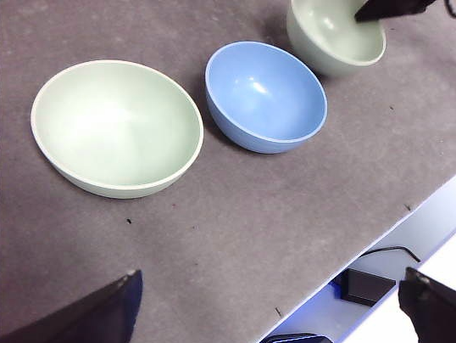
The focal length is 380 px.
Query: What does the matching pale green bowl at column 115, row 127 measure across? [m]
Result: 0.138 m
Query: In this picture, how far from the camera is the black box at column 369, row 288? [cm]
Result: 131.8 cm
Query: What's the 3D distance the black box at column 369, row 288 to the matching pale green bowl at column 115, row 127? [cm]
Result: 111.5 cm
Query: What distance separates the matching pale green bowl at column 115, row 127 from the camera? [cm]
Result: 38.1 cm
